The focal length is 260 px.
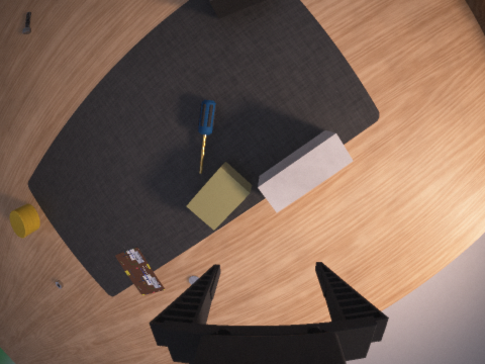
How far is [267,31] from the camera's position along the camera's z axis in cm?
27.0

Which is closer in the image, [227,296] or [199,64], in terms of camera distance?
[199,64]

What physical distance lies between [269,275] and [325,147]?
208 mm

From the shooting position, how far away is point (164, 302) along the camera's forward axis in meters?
0.392

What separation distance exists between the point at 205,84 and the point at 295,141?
0.431ft

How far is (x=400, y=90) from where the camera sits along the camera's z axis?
0.271 meters

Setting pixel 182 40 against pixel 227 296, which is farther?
pixel 227 296

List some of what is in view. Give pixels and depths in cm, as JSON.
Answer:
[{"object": "bolt", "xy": [28, 24], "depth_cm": 27.8}, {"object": "block", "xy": [220, 196], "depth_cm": 29.3}, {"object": "screwdriver", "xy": [206, 124], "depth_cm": 29.0}, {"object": "card", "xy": [140, 271], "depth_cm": 37.8}, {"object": "cylinder", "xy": [24, 220], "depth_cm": 34.2}]

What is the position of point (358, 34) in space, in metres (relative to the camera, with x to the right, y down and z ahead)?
(0.142, -0.185, 0.259)

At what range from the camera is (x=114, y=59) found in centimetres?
29.6

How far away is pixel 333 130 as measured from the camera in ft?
0.966

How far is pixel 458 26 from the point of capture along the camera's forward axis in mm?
229

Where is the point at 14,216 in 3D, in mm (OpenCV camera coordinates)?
(-424, 62, 338)

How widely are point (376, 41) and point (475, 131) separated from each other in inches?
8.36

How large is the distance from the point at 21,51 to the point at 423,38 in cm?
65.7

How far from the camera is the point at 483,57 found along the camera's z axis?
0.234 m

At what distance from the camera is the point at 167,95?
0.993 ft

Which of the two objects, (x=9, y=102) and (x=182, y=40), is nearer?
(x=182, y=40)
